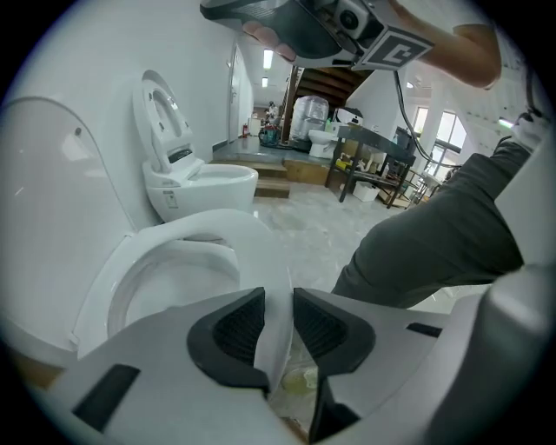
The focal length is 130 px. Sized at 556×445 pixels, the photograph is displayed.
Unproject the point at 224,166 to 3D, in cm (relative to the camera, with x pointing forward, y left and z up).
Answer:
(85.2, 38.4, 40.8)

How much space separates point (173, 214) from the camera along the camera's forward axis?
60.9 cm

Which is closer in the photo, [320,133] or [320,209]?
[320,209]

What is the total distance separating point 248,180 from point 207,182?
0.688 ft

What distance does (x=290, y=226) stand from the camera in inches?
41.13

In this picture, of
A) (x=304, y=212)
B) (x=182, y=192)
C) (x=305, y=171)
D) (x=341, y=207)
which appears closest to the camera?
(x=182, y=192)

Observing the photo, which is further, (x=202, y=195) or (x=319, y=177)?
(x=319, y=177)

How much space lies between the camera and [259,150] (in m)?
2.056

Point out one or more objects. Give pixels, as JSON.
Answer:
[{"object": "seat", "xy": [209, 229]}]

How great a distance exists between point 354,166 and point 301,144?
57.89 inches

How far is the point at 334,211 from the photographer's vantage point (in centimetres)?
133.3

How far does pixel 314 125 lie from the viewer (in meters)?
2.124

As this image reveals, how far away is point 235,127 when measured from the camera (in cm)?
270.7

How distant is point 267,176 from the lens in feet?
5.115

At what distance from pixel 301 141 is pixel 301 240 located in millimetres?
2247

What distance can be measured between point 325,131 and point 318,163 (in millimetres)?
958

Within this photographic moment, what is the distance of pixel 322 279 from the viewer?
2.286 feet

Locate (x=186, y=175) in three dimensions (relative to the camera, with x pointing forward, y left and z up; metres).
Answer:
(0.587, 0.488, 0.257)
